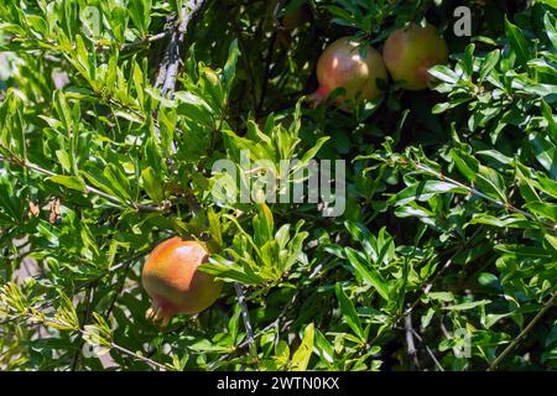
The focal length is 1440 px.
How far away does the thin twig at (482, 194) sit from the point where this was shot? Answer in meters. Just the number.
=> 1.412
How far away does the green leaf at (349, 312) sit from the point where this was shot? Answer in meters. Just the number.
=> 1.464
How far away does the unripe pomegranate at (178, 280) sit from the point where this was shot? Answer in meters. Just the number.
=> 1.463
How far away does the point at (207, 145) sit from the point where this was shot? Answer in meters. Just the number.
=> 1.483
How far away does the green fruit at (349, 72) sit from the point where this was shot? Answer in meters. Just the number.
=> 1.679
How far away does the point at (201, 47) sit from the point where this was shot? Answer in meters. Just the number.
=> 1.870
